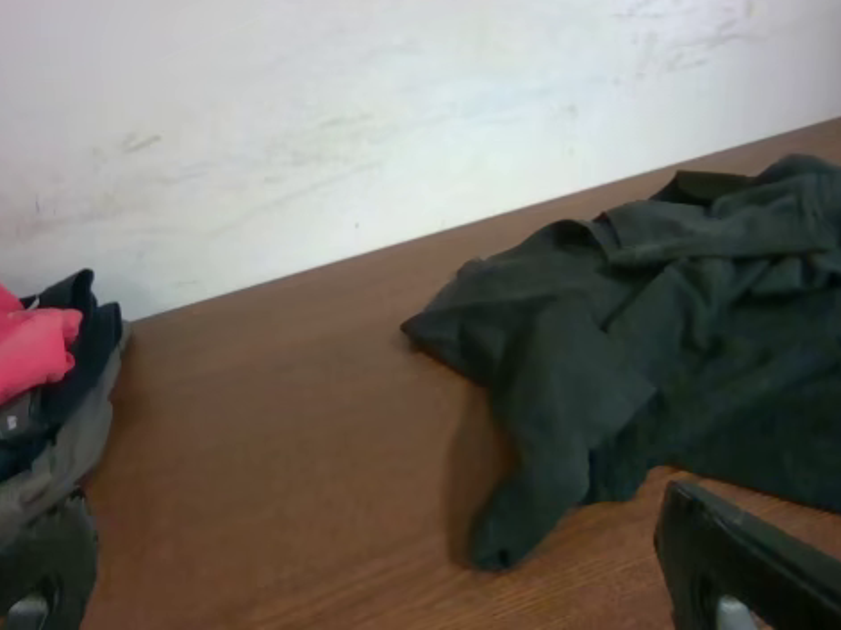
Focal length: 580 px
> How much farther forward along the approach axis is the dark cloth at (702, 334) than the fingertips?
23.8 cm from the fingertips.
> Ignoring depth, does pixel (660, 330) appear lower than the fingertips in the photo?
No.
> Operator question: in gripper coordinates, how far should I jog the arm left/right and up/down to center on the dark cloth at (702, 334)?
Move the gripper 19.6 cm right and 9.5 cm down.
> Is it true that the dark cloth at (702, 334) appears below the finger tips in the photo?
No.
